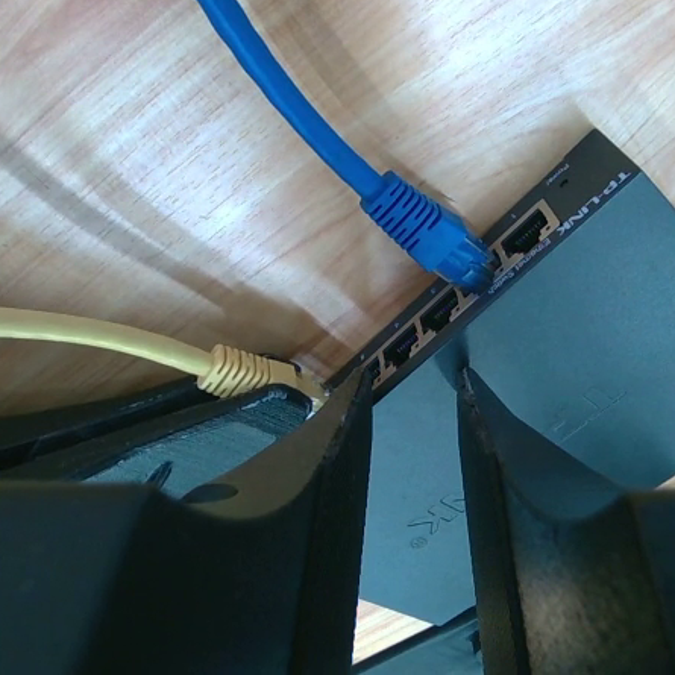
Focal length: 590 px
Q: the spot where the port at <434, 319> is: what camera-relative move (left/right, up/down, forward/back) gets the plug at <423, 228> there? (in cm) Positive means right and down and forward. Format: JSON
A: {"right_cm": 0.3, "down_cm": 2.1, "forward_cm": 2.1}
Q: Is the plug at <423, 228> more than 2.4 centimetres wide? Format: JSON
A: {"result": false}
